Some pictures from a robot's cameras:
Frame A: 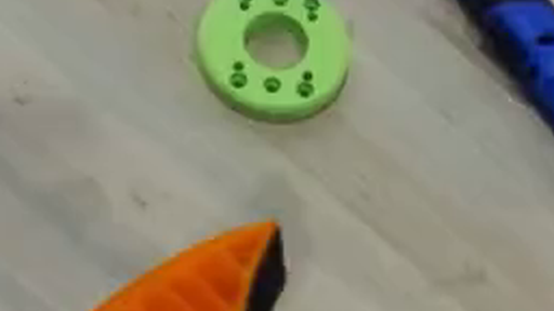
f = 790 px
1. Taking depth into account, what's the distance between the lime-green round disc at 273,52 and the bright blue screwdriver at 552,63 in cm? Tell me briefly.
Around 17 cm.
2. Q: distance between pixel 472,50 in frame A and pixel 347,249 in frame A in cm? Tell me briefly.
Straight line: 16 cm.
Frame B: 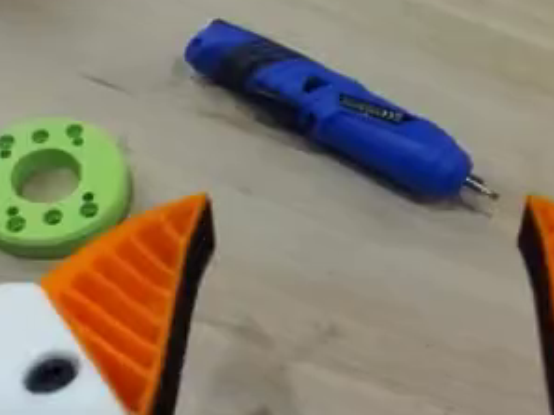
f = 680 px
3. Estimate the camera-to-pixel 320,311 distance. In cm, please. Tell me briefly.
I'd say 46 cm.
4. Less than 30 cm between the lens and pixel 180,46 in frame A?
no
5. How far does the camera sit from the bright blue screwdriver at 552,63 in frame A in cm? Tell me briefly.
Looks like 48 cm.
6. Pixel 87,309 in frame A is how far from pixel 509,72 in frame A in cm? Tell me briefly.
About 30 cm, straight-line.
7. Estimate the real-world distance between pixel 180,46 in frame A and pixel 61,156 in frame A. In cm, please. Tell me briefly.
Roughly 9 cm in a straight line.
